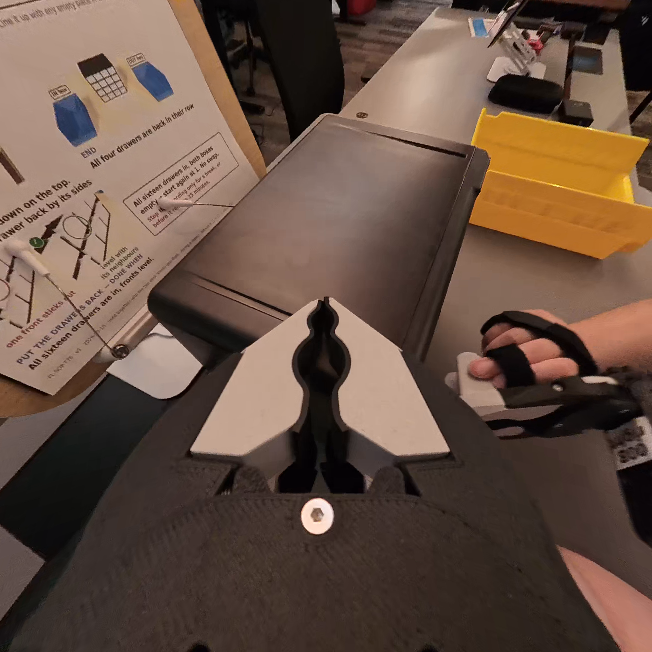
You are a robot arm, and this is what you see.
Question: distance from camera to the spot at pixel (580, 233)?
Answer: Roughly 44.2 centimetres.

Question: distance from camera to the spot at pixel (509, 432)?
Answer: Roughly 23.9 centimetres.

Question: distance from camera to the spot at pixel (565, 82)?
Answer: Roughly 89.7 centimetres.

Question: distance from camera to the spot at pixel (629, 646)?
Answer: Roughly 17.9 centimetres.

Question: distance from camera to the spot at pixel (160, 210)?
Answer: Roughly 24.4 centimetres.

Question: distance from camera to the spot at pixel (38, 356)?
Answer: Roughly 19.1 centimetres.

